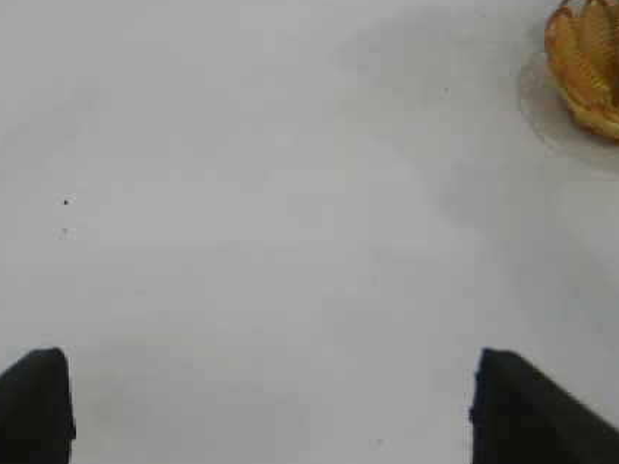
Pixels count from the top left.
- For my depth test, please say which of the point at (x=284, y=40) and the point at (x=495, y=251) is the farther object. Reply in plain English.
- The point at (x=284, y=40), by depth.
- please estimate depth for the point at (x=256, y=221)
(in mm) Reply in plain English.
- Somewhere near 421 millimeters.
- Order the point at (x=558, y=407) and the point at (x=302, y=101) by distance to the camera: which is closest? Reply in plain English.
- Closer: the point at (x=558, y=407)
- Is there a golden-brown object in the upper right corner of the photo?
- Yes, there is.
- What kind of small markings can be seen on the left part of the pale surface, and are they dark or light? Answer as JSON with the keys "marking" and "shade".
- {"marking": "specks", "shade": "dark"}
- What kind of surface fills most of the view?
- A plain whitish tabletop
- Give me the range from the camera to the basket at (x=593, y=63). (in mm) Reply in plain English.
- 475 millimeters or so.
